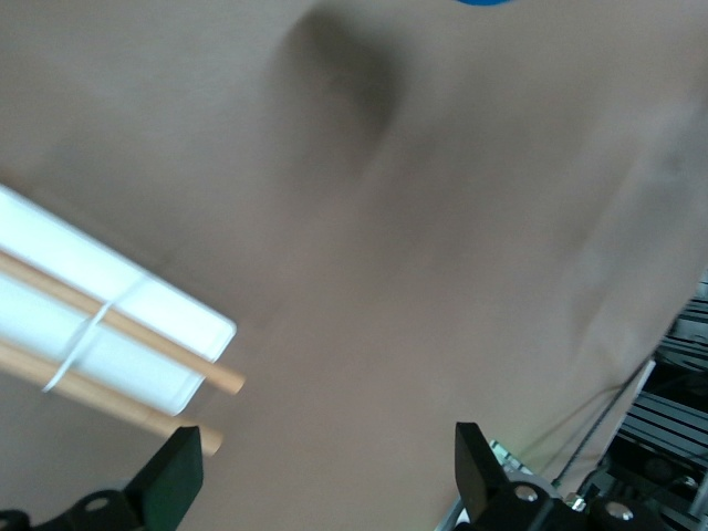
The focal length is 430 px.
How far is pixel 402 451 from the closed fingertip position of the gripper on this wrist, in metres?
0.448

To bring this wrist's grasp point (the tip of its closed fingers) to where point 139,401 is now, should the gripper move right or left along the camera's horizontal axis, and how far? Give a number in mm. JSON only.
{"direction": "left", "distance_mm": 139}

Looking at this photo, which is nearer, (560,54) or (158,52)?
(158,52)

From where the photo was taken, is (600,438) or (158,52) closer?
(158,52)

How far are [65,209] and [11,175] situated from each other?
0.148 ft

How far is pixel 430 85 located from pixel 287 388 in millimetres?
400

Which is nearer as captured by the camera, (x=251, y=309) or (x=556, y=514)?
(x=556, y=514)

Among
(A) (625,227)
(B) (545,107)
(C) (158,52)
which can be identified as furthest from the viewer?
(A) (625,227)

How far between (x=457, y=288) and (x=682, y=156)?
55.1 cm

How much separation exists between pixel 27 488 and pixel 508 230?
0.612 metres

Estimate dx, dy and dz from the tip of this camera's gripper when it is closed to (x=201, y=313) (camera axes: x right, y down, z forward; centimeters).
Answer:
(-14.4, -1.9, 26.0)

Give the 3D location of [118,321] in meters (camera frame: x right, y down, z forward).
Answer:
(-0.171, 0.037, 0.305)

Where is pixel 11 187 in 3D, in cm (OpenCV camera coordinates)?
(-28.8, -6.9, 35.3)

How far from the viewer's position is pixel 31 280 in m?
0.273

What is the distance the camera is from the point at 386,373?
0.543 m

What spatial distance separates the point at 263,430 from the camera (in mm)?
479

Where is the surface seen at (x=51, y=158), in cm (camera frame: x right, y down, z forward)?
(-26.2, -9.5, 36.3)

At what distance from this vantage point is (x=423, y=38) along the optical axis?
1.674ft

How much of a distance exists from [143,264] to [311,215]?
0.176 m

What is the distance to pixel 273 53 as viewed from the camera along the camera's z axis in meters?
0.435

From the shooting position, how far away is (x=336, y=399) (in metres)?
0.515

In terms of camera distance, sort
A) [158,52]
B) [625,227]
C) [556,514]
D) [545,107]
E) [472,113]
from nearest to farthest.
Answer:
[556,514], [158,52], [472,113], [545,107], [625,227]

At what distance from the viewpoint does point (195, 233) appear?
0.422 metres

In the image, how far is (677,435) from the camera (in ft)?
4.581

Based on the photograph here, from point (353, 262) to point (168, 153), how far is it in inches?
8.85

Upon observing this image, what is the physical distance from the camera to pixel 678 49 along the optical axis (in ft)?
2.410

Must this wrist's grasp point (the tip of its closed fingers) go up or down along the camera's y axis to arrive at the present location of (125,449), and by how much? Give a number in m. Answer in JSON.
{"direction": "down", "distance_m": 0.114}
